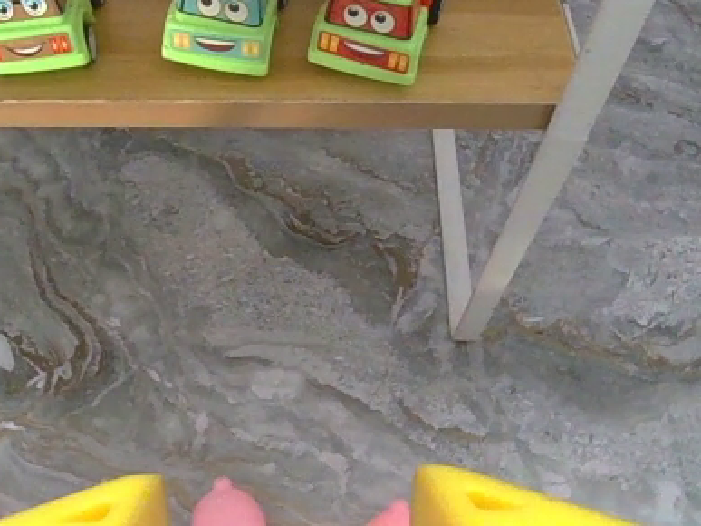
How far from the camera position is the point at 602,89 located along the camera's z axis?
0.609 ft

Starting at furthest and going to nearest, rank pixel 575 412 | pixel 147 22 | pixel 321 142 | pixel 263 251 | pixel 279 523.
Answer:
pixel 321 142, pixel 263 251, pixel 575 412, pixel 279 523, pixel 147 22

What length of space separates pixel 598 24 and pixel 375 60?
0.054 m

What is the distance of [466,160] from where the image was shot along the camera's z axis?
1.278ft

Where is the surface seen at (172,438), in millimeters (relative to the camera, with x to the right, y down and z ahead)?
(-78, 76, 306)

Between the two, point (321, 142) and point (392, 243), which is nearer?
point (392, 243)

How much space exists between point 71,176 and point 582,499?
0.292 metres

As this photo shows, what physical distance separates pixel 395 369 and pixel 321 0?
0.576 ft

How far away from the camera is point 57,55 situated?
180mm

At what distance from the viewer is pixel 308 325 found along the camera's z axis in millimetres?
336

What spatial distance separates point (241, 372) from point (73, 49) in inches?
7.05

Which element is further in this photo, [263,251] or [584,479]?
[263,251]

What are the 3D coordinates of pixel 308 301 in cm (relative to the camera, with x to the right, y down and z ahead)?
(-2.1, 1.9, 34.2)

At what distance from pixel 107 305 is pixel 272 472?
0.369 feet

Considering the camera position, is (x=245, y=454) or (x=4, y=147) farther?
(x=4, y=147)

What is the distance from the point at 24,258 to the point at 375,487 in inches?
7.98

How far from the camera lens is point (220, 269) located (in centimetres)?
34.7

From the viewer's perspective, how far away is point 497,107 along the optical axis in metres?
0.196

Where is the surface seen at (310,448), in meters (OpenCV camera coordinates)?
(-0.018, 0.080, 0.308)

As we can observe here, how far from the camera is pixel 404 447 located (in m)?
0.311

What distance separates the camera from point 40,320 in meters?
0.327

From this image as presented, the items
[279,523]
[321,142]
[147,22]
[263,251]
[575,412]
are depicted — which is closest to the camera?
[147,22]

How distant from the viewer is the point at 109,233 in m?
0.353
